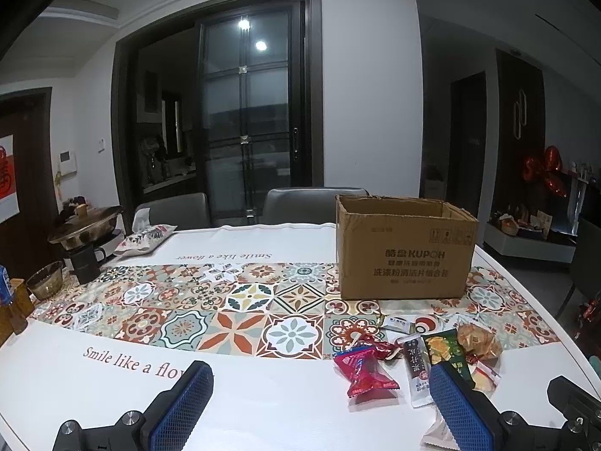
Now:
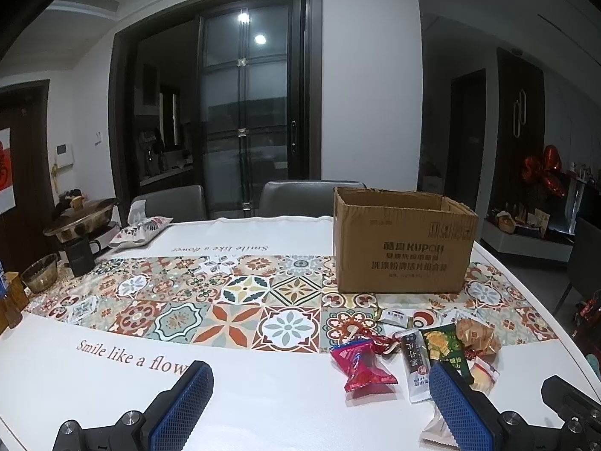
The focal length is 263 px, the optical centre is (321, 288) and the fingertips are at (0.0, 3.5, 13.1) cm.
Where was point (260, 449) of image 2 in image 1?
out of view
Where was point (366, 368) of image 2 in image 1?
[368, 374]
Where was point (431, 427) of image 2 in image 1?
[433, 431]
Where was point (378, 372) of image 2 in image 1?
[380, 377]
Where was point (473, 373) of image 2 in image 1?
[474, 377]
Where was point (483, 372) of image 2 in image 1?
[484, 376]
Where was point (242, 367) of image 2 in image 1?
[246, 373]
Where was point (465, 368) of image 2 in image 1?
[466, 372]
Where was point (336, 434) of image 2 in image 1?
[339, 438]
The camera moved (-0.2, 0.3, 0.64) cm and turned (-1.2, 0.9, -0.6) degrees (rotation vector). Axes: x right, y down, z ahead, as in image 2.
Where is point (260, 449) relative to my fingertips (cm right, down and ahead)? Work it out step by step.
Match in image 1: out of view, so can't triangulate
Depth by eye ≈ 21.4 cm
Right of the camera ≈ -5.8 cm
Down from the camera ≈ 15.5 cm
From the fingertips = (right, down, depth) - fingertips = (-5.8, 15.5, 21.4) - (0.0, 3.5, 13.1) = (-5.8, 12.0, 8.3) cm
If I closed now, would that point be between the fingertips? no
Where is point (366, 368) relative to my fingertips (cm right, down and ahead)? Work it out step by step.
Match in image 1: (368, 374)
Lens distortion: small
Corrected for the turn = (368, 374) rotated by (1.2, -0.9, 0.6) degrees = (363, 368)
Disparity in x = 363 - 366 = -3 px, too small to triangulate
Depth by eye ≈ 26.8 cm
Right of the camera ≈ 4.8 cm
Down from the camera ≈ 8.5 cm
From the fingertips = (right, down, depth) - fingertips = (4.8, 8.5, 26.8) - (0.0, 3.5, 13.1) = (4.8, 5.0, 13.7) cm
If I closed now, would that point be between the fingertips? no
